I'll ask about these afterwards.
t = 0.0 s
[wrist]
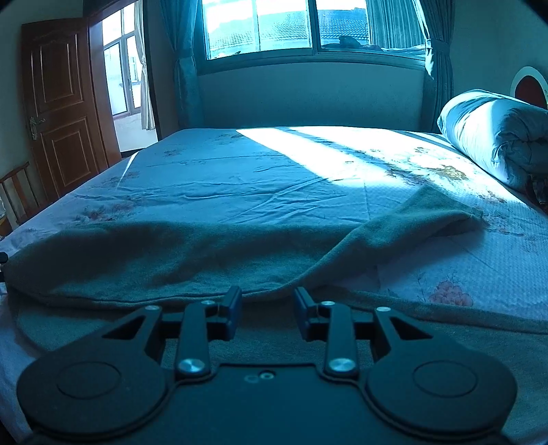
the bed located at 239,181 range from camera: 0.6 m
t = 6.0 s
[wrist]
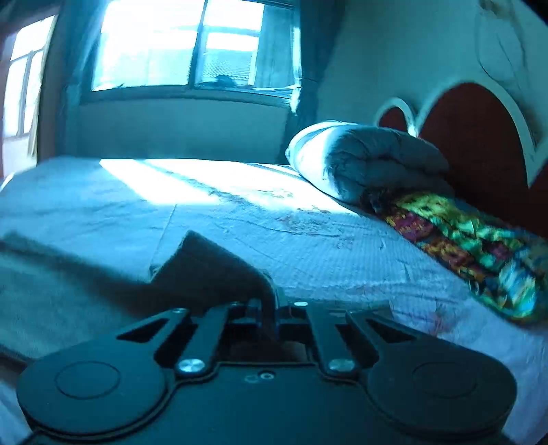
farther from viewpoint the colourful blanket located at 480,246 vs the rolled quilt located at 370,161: the rolled quilt
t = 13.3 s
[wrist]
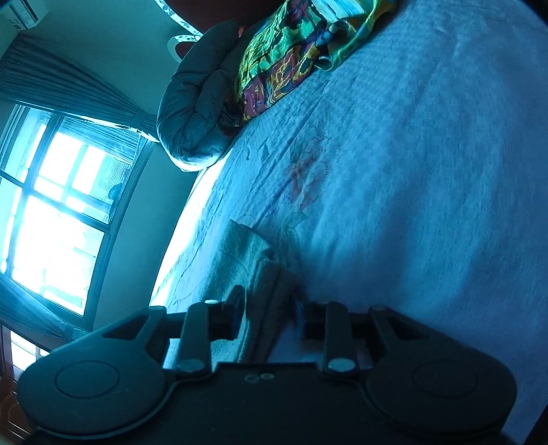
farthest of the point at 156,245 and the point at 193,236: the point at 156,245
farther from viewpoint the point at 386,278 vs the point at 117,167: the point at 117,167
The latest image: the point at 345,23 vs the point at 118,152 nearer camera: the point at 345,23
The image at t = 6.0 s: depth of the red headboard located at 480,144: 0.7 m
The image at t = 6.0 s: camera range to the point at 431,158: 0.8 m
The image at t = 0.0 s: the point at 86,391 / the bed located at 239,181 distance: 0.5 m
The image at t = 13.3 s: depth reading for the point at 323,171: 0.2 m
